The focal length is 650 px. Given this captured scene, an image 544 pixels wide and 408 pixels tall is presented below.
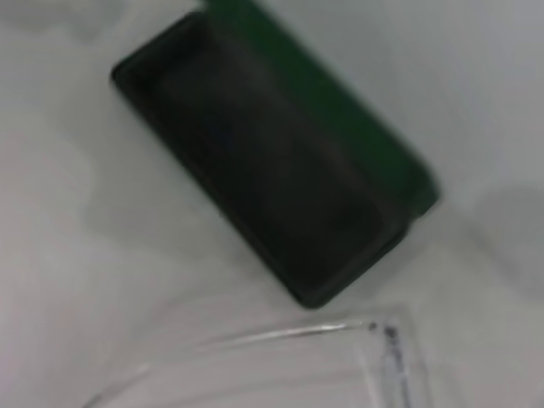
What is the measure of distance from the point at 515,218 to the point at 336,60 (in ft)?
0.41

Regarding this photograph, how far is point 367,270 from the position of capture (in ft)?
1.01

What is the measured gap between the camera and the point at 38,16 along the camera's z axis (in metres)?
0.38

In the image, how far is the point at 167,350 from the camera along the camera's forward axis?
0.30 metres

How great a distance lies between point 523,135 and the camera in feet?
1.05

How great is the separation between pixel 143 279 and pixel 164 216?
0.109 feet

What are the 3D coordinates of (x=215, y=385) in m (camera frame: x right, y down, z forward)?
(-0.026, 0.083, 0.297)

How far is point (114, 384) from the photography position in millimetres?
301

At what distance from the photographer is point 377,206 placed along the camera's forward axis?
1.029ft

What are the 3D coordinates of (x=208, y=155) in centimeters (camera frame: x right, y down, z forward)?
(-3.2, -2.5, 33.0)

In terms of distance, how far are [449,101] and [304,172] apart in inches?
3.30

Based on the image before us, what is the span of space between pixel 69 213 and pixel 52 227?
11mm

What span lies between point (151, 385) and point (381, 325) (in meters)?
0.11

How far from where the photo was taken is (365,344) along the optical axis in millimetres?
297

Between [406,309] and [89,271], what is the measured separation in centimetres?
15.3

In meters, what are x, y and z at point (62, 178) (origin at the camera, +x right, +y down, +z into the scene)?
(-0.107, -0.013, 0.338)

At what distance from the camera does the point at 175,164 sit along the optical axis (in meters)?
0.34

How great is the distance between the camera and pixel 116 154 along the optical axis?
0.34m
